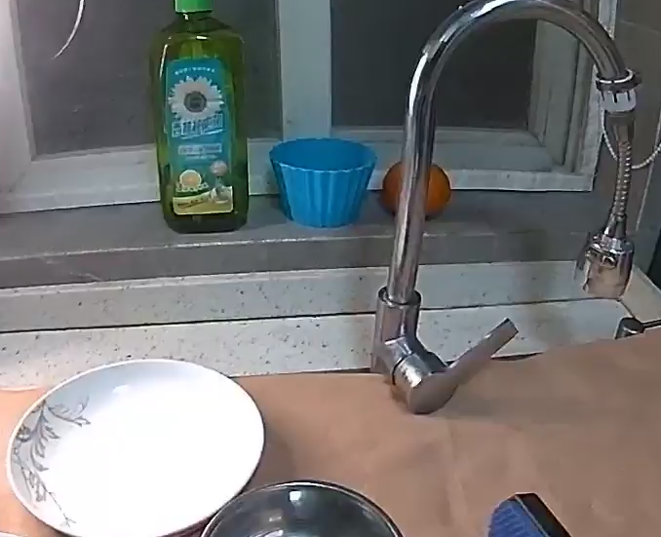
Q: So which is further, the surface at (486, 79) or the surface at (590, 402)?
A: surface at (486, 79)
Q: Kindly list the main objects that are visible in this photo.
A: Bottle, blue cup, orange round object, faucet, plate, metal bowl, blue and black object
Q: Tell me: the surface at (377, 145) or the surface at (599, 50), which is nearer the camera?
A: surface at (599, 50)
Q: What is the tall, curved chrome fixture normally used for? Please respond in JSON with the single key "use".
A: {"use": "dispensing and controlling the flow of water"}
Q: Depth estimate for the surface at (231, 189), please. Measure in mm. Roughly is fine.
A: 586
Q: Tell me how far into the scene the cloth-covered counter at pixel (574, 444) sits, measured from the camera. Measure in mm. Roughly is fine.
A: 430
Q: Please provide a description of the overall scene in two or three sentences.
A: The photo shows a kitchen sink area beside a window, with a tall chrome faucet rising behind a brown-covered surface. A green bottle, a blue fluted cup and a round orange object stand on the ledge. In the foreground are a white plate with a grey leaf pattern, a metal bowl and part of a blue and black object.
